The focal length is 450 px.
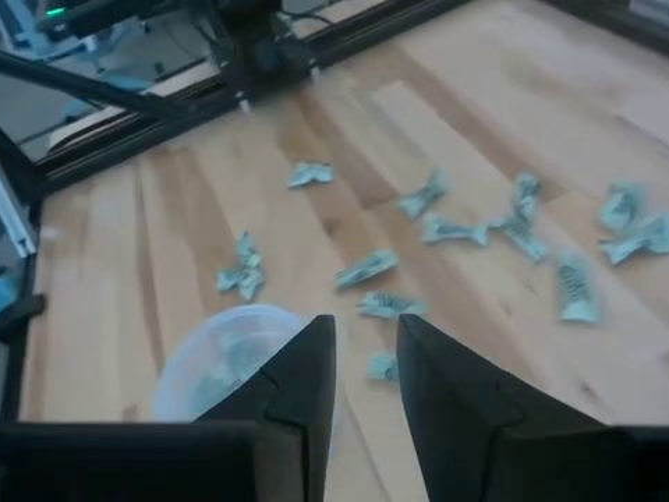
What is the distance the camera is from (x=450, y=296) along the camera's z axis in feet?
1.20

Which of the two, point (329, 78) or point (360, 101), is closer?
point (360, 101)

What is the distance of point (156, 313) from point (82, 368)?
82mm

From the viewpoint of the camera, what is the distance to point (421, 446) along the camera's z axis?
88 mm

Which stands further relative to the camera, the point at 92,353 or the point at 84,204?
the point at 84,204

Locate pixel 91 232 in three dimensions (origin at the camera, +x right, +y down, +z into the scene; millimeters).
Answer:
(-295, -23, 538)

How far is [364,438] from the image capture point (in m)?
0.31

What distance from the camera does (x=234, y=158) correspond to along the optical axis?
0.56 m

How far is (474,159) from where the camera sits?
454 millimetres

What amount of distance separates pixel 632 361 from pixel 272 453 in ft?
1.10

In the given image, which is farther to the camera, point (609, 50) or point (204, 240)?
point (609, 50)

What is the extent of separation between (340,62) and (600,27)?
324 millimetres

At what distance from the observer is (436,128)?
499 mm

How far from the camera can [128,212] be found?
0.54 metres

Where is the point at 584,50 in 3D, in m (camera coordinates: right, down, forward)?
(0.286, -0.229, 0.523)

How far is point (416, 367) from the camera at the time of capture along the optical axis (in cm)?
9.0

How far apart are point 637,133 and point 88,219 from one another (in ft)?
1.99
